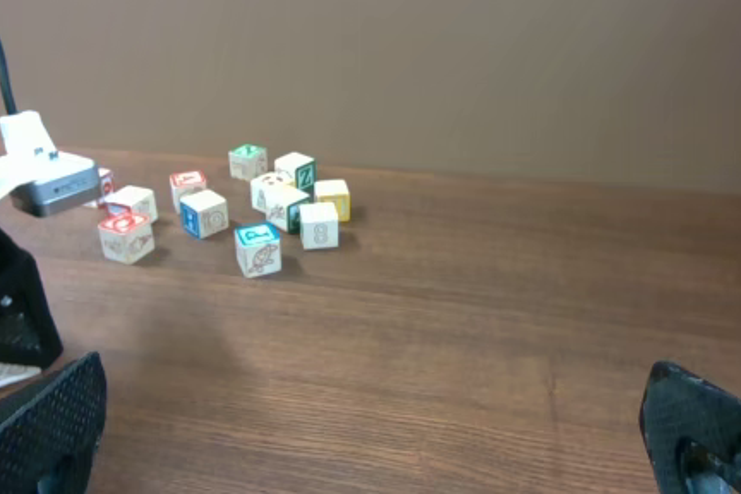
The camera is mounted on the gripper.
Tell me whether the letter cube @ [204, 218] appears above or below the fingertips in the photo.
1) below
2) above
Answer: 2)
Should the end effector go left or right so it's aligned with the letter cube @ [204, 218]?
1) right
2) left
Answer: 2)
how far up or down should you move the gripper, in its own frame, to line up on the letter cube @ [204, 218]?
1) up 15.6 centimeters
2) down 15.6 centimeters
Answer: 2)
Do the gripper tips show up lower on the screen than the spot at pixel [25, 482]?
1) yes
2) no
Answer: 2)
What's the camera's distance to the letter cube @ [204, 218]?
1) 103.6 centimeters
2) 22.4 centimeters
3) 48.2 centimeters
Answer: 3)
